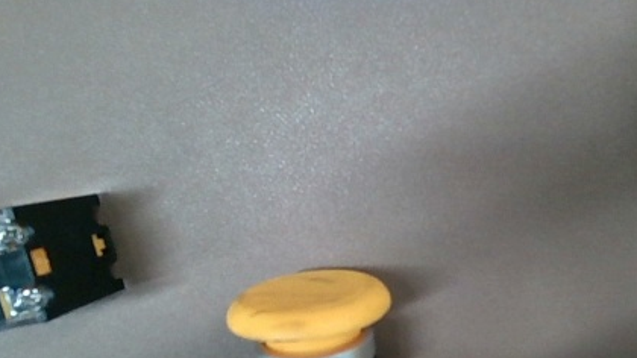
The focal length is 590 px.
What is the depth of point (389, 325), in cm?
15.9
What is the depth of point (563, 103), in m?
0.14
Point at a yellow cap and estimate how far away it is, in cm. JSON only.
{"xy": [308, 314], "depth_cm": 12.8}
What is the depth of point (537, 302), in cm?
15.0
